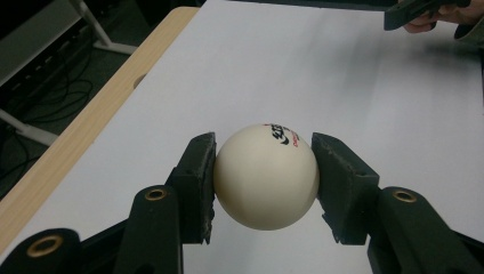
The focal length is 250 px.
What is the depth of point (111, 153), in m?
0.37
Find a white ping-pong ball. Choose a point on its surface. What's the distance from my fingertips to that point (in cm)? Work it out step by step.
Where the fingertips would meet: pixel (263, 153), depth ≈ 11.4 cm
White ping-pong ball: pixel (266, 172), depth ≈ 6.9 cm
Forward = object depth - fingertip depth = 6.9 - 11.4 = -4.5 cm
Right of the fingertips ≈ -0.3 cm
Down from the fingertips ≈ 0.3 cm
Distance = √(forward² + right² + down²) = √((-4.5)² + (-0.3)² + 0.3²) = 4.5 cm
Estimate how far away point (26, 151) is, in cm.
133.7
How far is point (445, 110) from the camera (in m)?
0.32
